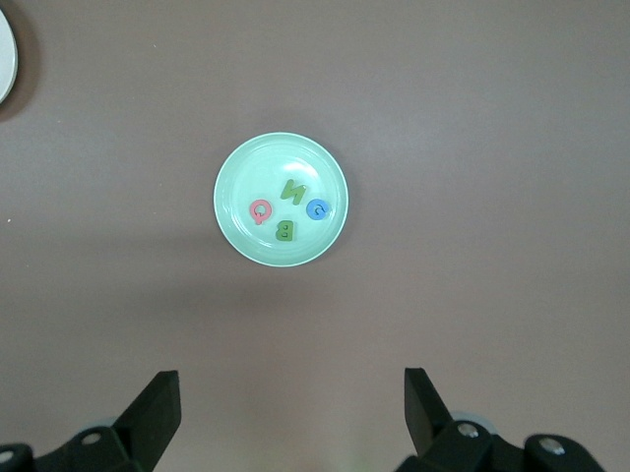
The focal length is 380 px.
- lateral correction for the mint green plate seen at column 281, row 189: Left
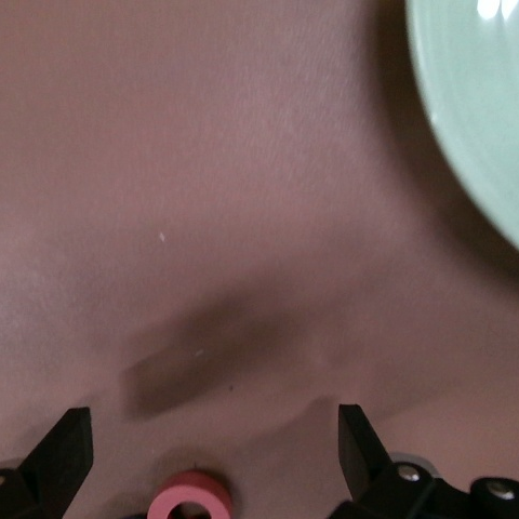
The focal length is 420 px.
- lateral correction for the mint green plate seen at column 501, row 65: Right
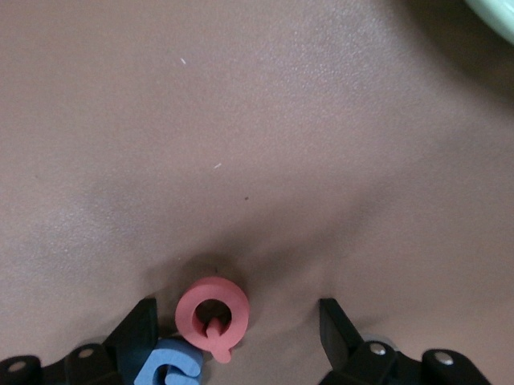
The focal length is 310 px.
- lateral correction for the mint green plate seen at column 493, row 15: Right
